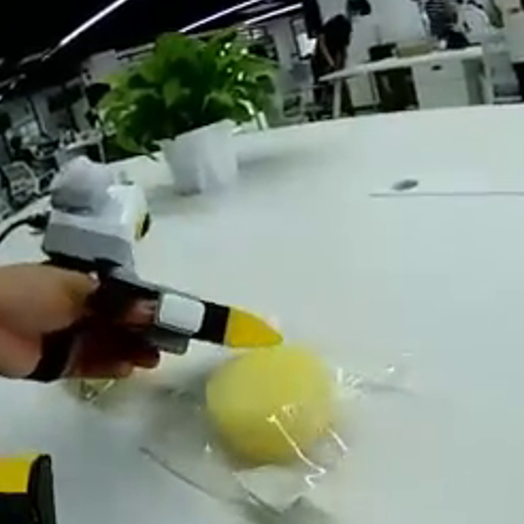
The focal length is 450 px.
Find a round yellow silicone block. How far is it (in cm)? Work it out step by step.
Position in the image: (267, 397)
Opposite edges: (220, 431), (329, 377)
Size in the image = sqrt((329 - 220)^2 + (431 - 377)^2) = 122 px
Real size ≈ 7.5 cm
Depth = focal length * real size / size in the image = 450 * 7.5 / 122 = 27.7 cm
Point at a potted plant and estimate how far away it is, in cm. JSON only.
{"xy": [182, 101], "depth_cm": 78.6}
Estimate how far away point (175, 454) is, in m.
0.27
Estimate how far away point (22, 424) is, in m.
0.33
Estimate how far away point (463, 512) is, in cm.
19.3
